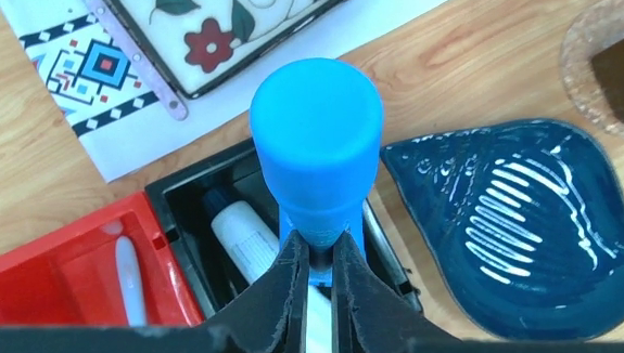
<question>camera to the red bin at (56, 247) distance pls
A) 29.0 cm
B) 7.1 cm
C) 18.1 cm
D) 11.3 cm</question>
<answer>A) 29.0 cm</answer>
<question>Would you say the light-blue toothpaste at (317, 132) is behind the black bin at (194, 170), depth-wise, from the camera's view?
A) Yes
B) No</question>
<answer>B) No</answer>
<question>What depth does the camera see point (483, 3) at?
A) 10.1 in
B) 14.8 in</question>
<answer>B) 14.8 in</answer>
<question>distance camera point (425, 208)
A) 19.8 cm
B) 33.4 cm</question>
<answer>B) 33.4 cm</answer>
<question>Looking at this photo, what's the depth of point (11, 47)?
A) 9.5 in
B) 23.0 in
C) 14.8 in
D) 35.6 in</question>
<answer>C) 14.8 in</answer>
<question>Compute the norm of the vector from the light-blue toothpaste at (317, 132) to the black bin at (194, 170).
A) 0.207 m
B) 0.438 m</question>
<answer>A) 0.207 m</answer>
